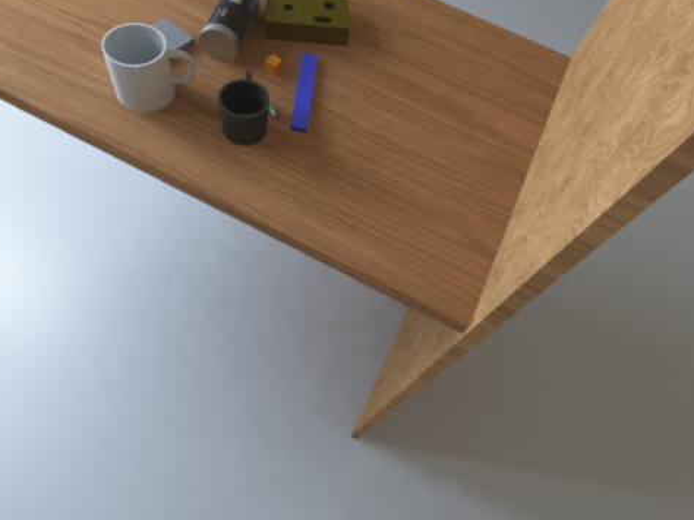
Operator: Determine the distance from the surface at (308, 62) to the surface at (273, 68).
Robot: 62 millimetres.
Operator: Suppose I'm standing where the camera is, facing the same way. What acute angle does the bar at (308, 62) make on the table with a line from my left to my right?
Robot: 86°.
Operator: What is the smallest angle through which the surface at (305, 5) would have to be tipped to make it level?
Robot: 0°.
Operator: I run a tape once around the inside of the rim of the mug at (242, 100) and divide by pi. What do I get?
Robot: 63 millimetres.
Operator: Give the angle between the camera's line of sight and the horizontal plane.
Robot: 61°.
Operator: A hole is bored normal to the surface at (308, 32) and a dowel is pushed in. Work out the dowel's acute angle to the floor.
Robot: 1°.
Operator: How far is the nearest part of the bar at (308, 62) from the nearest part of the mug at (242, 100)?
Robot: 36 millimetres.
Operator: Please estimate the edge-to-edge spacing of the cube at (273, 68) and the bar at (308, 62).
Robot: 29 millimetres.
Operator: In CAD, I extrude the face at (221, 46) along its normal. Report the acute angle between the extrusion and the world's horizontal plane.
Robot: 0°.
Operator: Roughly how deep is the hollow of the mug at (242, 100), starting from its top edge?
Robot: 59 millimetres.
